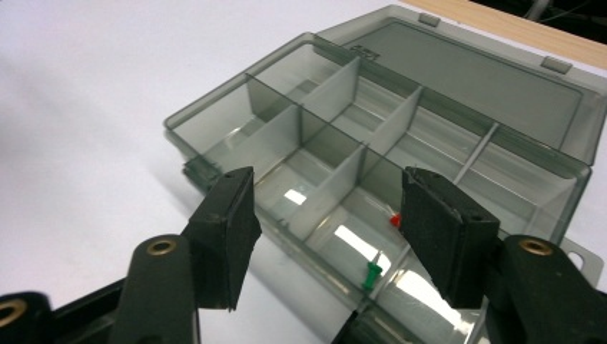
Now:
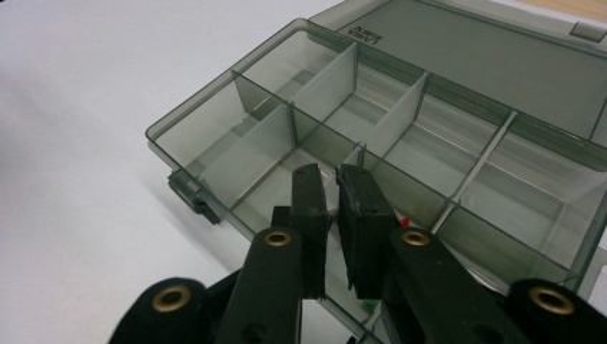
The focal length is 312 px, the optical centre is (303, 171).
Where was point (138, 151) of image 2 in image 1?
[148, 144]
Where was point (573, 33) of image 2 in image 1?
[543, 65]
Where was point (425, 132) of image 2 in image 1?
[417, 141]
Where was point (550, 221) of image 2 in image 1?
[525, 222]
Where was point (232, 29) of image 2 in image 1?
[240, 39]
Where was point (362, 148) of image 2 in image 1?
[365, 146]
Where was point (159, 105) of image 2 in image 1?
[168, 103]
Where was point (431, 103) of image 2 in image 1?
[422, 116]
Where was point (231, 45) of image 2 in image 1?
[238, 53]
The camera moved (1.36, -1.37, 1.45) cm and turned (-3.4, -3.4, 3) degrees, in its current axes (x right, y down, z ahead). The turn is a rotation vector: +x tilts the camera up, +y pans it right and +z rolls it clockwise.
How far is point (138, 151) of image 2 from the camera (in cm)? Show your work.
In image 1: (148, 144)
Lens distortion: small
Without the rotation = (148, 144) rotated by (3.4, 3.4, -3) degrees = (168, 134)
Parallax in x = 168 − 138 = 30 px
Pixels from centre = 168 − 303 = -135 px
Depth = (focal length × move right − pixels from centre × move ahead) ÷ parallax = (312 × 1.36 − (-135) × 1.45) ÷ 30 = (424.32 − (-195.75)) ÷ 30 = 620.07 ÷ 30 = 20.7 cm
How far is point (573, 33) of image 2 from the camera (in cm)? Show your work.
In image 1: (543, 65)
Lens distortion: small
Without the rotation = (543, 65) rotated by (3.4, 3.4, -3) degrees = (573, 24)
Parallax in y = 24 − 33 = -9 px, too small to triangulate
Estimated depth ≈ 22.7 cm
